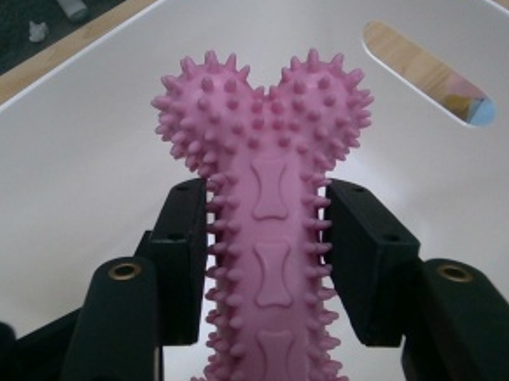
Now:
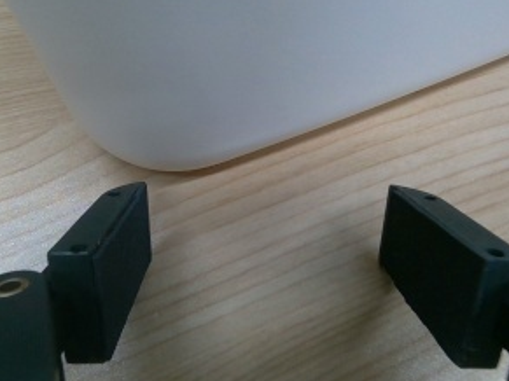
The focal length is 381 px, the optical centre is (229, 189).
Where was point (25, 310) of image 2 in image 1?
on the gripper
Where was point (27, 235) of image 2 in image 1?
out of view
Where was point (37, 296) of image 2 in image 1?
on the gripper
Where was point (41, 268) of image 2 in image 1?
on the gripper
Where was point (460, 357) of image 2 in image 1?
on the gripper
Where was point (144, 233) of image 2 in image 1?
on the gripper
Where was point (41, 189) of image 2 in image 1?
out of view
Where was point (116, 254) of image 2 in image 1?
on the gripper
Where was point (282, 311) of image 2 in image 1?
out of view
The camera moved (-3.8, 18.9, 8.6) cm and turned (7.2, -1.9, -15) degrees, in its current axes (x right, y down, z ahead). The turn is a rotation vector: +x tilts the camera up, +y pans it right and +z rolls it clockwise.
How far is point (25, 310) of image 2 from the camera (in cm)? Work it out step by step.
In image 1: it moves with the camera, so can't triangulate
Estimated depth ≈ 5.6 cm
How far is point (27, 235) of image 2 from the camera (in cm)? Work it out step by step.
In image 1: out of view, so can't triangulate
Estimated depth ≈ 10.9 cm
